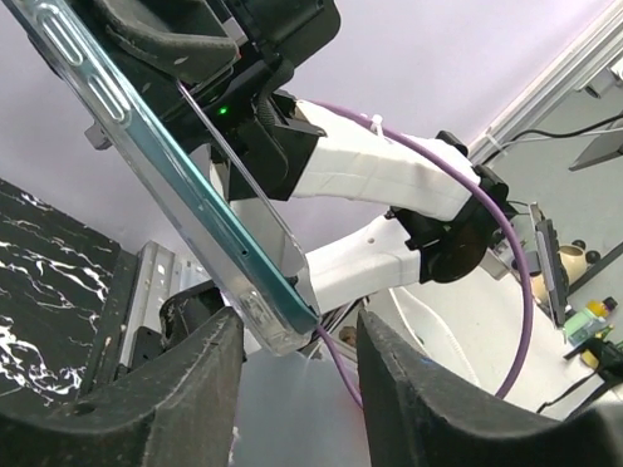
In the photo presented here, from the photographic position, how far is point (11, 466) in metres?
0.035

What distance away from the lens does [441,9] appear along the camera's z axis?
2.096ft

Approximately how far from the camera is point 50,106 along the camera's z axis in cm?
61.2

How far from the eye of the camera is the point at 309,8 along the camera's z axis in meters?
0.283

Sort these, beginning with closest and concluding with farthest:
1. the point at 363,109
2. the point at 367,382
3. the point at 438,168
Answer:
the point at 367,382, the point at 438,168, the point at 363,109

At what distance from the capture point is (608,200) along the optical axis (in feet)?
9.552

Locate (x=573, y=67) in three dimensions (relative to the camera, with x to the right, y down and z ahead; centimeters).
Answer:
(35.8, -22.7, 68.4)

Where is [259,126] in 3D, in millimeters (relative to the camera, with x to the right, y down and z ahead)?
(-32, -65, 304)

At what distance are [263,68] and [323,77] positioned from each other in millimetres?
373

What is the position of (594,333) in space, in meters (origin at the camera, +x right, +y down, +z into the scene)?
(1.352, 0.477, 2.324)

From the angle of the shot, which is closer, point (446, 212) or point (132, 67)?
point (132, 67)

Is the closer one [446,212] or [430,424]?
[430,424]

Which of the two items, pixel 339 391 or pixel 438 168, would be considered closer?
pixel 438 168

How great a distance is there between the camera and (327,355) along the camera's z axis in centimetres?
88.3

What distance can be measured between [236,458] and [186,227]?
482 mm

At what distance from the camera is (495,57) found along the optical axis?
2.258ft

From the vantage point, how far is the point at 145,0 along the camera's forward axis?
160mm

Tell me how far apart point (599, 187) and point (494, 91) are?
2.726 metres

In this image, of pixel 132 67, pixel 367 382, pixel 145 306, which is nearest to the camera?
pixel 367 382

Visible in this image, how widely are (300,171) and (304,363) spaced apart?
1.721 ft

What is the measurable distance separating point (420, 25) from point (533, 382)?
212.2 centimetres

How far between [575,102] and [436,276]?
1.351ft

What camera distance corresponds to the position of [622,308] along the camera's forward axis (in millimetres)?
2519
